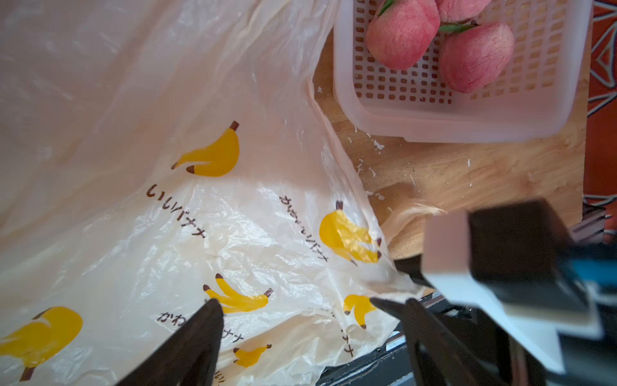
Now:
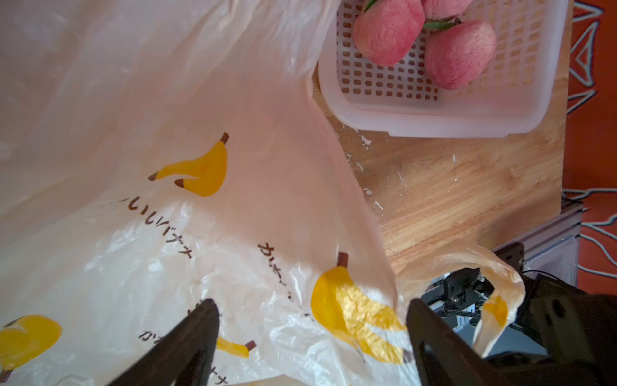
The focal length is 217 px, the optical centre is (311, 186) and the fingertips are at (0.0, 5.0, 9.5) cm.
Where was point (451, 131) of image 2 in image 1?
[466, 136]
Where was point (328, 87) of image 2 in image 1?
[341, 91]
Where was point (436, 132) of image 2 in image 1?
[450, 136]
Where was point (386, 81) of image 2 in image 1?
[399, 85]
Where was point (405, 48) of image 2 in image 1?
[420, 51]
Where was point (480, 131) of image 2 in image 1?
[498, 135]
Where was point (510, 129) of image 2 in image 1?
[532, 133]
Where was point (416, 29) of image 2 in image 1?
[432, 32]
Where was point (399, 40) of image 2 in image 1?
[414, 43]
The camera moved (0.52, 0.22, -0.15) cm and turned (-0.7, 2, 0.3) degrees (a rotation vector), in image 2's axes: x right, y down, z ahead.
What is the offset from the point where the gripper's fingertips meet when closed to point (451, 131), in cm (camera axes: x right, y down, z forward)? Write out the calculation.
In image 1: (466, 136)
Lens distortion: small
Corrected for the turn = (466, 136) rotated by (0.7, -2, -0.3) degrees = (455, 134)
Disparity in x = 455 - 451 = 4 px, too small to triangulate
Depth ≈ 19.8 cm
Right of the camera ≈ 12.7 cm
Down from the camera ≈ -4.7 cm
Offset = (right, down, depth) - fingertips = (12.7, -4.7, 19.8) - (0.0, 5.0, 9.5) = (12.7, -9.7, 10.3) cm
Would the fingertips close on that exact spot? no
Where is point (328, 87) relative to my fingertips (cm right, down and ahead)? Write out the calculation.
In image 1: (341, 91)
Lens distortion: small
Corrected for the turn = (341, 91) rotated by (0.7, -2, -0.3) degrees = (333, 88)
Disparity in x = 333 - 328 = 5 px, too small to triangulate
Depth ≈ 15.5 cm
Right of the camera ≈ 1.2 cm
Down from the camera ≈ -6.7 cm
Offset = (right, down, depth) - fingertips = (1.2, -6.7, 15.5) - (0.0, 5.0, 9.5) = (1.2, -11.7, 6.0) cm
Would the fingertips close on that exact spot? no
